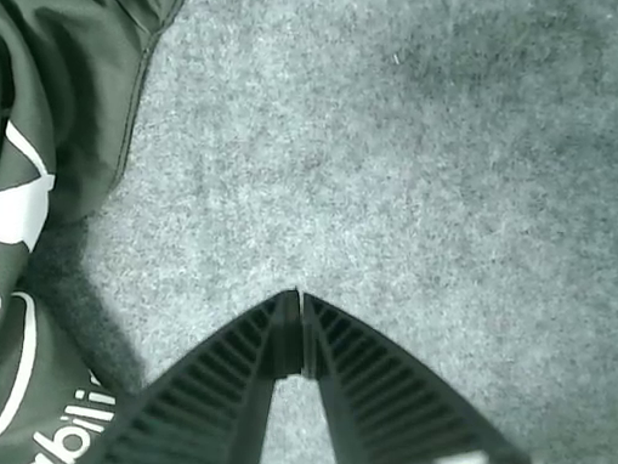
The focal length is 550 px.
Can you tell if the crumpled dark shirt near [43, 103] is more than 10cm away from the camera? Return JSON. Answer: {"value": true}
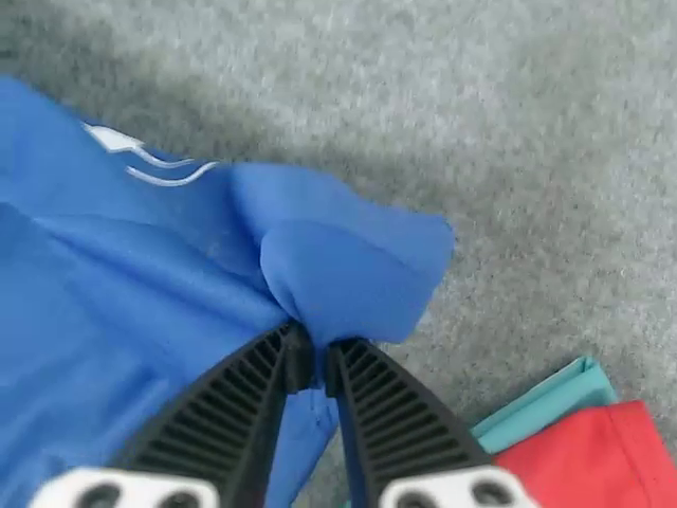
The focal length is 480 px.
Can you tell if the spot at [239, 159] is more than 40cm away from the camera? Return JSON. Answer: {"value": false}
